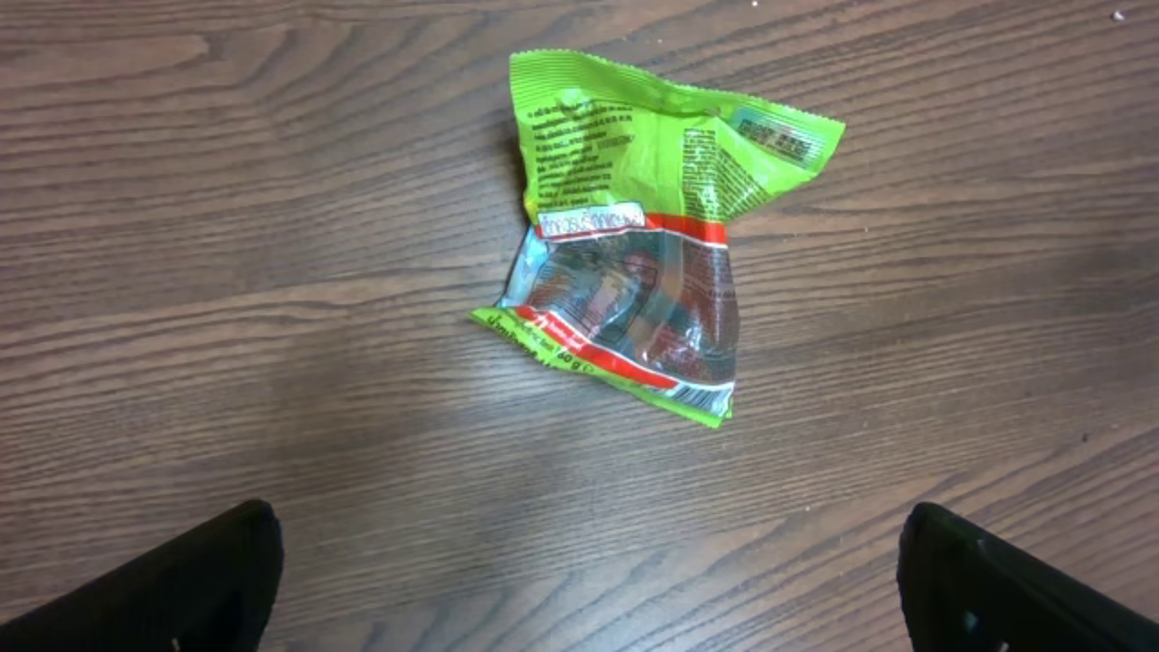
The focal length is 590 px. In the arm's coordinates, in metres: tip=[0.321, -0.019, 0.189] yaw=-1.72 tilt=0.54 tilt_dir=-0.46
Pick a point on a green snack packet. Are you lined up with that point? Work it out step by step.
Green snack packet: pixel (658, 156)
Spot straight below the gripper: (509, 417)
Offset right in the image ≈ 0.058 m
Offset up in the image ≈ 0.115 m
Image right, in the arm's axes = (cos(yaw), sin(yaw)) = (cos(-1.72), sin(-1.72)) = (-0.149, -0.989)
Image up, in the arm's axes = (-sin(yaw), cos(yaw)) = (0.989, -0.149)
Move = offset right × image right + offset up × image up = 0.058 × (-0.149, -0.989) + 0.115 × (0.989, -0.149) = (0.105, -0.074) m
Goal = tip + move = (0.321, -0.019) + (0.105, -0.074) = (0.426, -0.093) m
Distance to move = √(0.105² + (-0.074)²) = 0.128 m
Lined up (within 0.02 m)? 0.128 ≥ 0.02, so no
